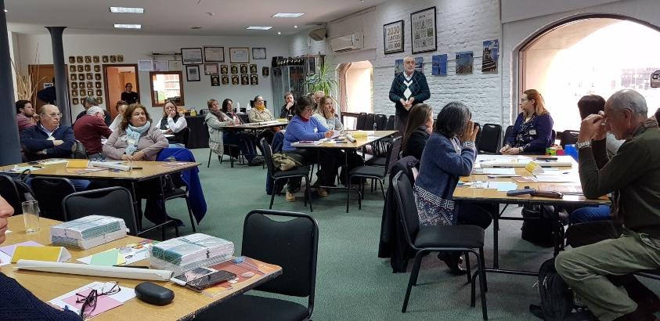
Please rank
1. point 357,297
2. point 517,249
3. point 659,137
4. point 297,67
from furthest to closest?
1. point 297,67
2. point 517,249
3. point 357,297
4. point 659,137

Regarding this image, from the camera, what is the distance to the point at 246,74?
15.5m

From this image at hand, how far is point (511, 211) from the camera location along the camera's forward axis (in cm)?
544

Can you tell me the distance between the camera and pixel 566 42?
6.84 meters

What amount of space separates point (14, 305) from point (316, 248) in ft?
4.37

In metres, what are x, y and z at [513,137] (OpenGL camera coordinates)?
(1.98, 0.25, -5.52)

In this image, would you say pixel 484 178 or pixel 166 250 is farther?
pixel 484 178

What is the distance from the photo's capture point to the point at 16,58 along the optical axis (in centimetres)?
1314

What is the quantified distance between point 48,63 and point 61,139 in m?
9.34

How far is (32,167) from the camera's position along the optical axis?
492cm

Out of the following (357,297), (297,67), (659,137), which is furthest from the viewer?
(297,67)

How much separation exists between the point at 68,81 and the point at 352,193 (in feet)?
34.1

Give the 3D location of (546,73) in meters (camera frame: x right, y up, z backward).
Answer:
(2.98, 1.20, -7.04)

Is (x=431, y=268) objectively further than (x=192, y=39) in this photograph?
No

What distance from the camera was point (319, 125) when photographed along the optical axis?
6676mm

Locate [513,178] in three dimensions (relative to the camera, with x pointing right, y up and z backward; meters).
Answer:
(1.26, -0.13, -3.52)

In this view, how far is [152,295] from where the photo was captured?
1709mm

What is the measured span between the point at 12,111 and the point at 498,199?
5.34 meters

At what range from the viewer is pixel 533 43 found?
6.83 m

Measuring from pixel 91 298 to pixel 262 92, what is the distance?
1425 centimetres

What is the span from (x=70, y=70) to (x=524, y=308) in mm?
13699

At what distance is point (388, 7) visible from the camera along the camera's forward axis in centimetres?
979

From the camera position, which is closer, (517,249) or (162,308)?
(162,308)
